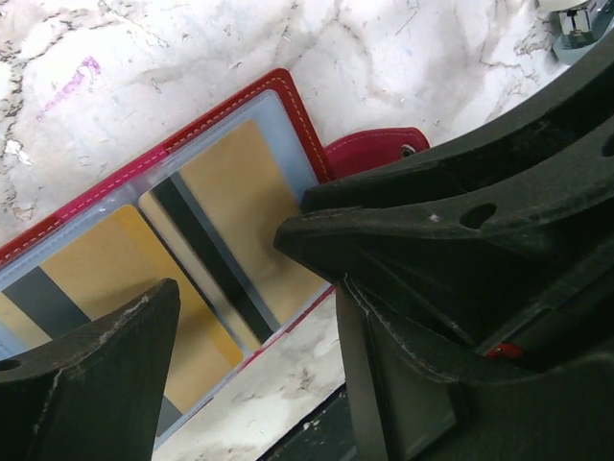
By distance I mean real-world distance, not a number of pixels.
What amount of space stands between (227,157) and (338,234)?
0.051m

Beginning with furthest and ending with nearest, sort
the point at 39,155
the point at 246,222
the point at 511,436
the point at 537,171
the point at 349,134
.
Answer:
the point at 349,134, the point at 246,222, the point at 39,155, the point at 537,171, the point at 511,436

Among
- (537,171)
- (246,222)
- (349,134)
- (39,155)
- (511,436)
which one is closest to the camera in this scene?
(511,436)

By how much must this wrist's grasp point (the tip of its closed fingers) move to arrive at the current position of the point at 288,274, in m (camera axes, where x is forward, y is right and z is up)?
(0.035, 0.009, 0.001)

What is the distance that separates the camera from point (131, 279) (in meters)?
0.145

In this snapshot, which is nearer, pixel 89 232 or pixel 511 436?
pixel 511 436

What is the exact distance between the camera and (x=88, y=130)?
0.134 metres

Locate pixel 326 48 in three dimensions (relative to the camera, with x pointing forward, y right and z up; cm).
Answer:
(17.9, 0.8, 7.8)

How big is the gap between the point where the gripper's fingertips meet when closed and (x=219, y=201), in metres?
0.037

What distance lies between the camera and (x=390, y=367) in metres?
0.083

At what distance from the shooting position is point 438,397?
0.197 feet

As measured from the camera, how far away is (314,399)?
0.225m

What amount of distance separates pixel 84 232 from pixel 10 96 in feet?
0.153

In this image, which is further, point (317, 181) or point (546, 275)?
point (317, 181)

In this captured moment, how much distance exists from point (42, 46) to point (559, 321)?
169 millimetres

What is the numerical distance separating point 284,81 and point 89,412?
5.37 inches

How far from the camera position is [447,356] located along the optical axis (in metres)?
0.079

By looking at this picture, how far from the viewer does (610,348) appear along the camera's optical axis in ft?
0.344

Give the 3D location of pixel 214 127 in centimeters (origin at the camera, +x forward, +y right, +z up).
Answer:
(15.4, -3.5, 3.9)

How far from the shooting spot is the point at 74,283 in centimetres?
13.4

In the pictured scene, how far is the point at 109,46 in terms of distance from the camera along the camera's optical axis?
0.132 metres

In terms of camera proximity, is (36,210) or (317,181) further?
(317,181)

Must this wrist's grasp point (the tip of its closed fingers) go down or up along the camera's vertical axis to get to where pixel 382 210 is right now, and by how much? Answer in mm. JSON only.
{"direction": "up", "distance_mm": 27}

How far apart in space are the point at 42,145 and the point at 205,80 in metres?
0.061

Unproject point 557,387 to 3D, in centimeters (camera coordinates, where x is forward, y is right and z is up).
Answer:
(4.1, 2.4, -1.5)

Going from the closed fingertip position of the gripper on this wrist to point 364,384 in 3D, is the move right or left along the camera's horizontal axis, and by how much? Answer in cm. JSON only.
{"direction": "right", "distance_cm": 3.1}

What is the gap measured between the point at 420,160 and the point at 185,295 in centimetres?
10.0
